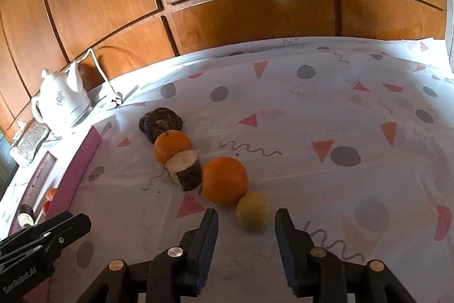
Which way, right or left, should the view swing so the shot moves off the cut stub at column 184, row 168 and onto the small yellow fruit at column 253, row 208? right
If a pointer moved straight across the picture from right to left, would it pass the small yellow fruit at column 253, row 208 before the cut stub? yes
